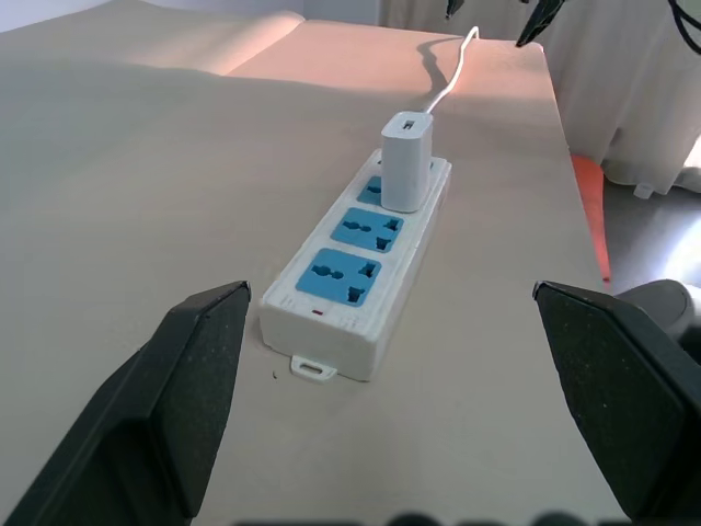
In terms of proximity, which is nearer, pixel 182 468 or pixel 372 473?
pixel 182 468

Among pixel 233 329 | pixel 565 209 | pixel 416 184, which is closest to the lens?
pixel 233 329

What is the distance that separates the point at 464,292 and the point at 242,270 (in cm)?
13.5

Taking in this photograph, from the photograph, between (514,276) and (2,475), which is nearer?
(2,475)

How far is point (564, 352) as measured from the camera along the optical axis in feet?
0.295

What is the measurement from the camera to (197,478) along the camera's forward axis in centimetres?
7.0

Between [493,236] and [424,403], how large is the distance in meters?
0.146

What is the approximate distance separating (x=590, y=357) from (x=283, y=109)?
432 millimetres

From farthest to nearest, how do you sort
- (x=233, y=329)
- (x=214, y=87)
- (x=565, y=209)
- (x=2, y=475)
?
(x=214, y=87) > (x=565, y=209) > (x=2, y=475) > (x=233, y=329)

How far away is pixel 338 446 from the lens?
0.183 m

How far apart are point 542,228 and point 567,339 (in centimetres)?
24.1

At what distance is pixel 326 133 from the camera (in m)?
0.409

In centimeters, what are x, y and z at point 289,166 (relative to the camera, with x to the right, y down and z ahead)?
(-5.2, -8.3, 35.9)

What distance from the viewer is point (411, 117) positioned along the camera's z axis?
0.813ft

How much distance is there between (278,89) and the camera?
50.0cm

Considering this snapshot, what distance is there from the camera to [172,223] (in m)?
0.298

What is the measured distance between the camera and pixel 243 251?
279 mm

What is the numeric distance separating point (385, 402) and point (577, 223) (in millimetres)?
211

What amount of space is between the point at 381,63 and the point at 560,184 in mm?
341

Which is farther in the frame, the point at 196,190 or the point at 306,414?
the point at 196,190

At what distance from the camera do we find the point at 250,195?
32.5cm

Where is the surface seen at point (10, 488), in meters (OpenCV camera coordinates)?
(-0.135, 0.088, 0.168)

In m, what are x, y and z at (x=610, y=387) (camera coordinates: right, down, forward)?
(0.044, 0.021, 0.073)
